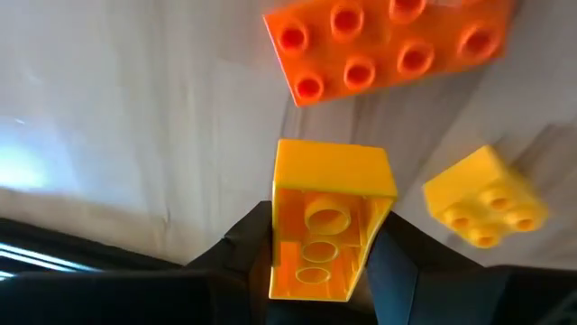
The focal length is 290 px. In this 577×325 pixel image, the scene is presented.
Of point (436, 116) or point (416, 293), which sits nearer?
point (416, 293)

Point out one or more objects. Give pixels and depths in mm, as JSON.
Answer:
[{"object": "orange block", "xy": [389, 44], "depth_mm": 81}, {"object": "small yellow block", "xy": [484, 196], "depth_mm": 109}]

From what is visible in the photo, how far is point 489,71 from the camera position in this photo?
0.10 meters

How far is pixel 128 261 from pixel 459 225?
222mm

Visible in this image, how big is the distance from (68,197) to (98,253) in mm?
56

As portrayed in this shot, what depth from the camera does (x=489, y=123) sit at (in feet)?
0.35

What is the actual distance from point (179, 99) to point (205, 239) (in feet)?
0.32

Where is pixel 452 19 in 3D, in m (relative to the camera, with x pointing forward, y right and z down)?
(0.075, 0.042, -0.038)

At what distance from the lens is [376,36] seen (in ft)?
0.26

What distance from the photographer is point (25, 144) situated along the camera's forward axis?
0.17 m

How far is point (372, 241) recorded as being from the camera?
0.09m

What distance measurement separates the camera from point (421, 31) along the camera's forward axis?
7.8 centimetres

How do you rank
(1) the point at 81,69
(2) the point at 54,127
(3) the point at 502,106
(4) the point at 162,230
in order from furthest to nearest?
(4) the point at 162,230, (2) the point at 54,127, (1) the point at 81,69, (3) the point at 502,106

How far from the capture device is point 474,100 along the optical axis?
10.3 centimetres

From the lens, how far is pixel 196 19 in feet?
0.34

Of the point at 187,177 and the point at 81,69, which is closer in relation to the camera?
the point at 81,69

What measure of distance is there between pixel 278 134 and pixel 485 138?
0.271ft

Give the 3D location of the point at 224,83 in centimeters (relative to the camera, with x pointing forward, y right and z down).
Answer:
(11.8, -2.6, -3.3)
